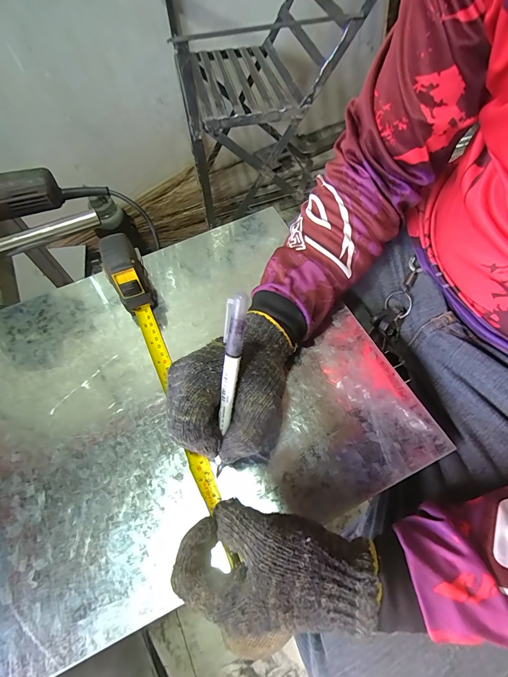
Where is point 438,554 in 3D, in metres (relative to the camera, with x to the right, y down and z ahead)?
(0.121, 0.142, 0.218)

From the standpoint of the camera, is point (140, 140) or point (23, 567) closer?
point (23, 567)

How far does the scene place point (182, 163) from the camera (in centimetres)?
137.4

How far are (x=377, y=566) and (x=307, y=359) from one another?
0.597 ft

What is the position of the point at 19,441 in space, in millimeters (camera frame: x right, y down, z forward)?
(-222, 98, 316)

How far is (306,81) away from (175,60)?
1.751ft

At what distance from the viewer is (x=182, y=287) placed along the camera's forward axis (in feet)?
1.320

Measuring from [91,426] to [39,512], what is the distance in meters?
0.078

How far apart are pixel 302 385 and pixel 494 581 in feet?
0.630

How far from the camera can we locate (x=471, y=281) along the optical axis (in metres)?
0.305

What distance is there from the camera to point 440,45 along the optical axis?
0.223m

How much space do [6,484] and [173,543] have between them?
163mm

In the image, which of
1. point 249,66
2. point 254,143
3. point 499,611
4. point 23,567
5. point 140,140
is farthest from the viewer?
point 254,143

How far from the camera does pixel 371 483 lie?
28.3 cm

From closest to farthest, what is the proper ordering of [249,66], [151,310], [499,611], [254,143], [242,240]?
[499,611]
[151,310]
[242,240]
[249,66]
[254,143]

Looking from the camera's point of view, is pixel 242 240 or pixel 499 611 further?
pixel 242 240

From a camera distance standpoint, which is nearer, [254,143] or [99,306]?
[99,306]

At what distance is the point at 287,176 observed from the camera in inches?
51.20

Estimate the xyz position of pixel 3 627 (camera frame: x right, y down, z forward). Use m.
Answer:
(-0.184, 0.212, 0.244)

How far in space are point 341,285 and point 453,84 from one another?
170mm

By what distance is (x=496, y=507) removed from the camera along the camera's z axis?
0.766ft

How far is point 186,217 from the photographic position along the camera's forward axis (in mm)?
1146

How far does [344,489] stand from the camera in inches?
11.11
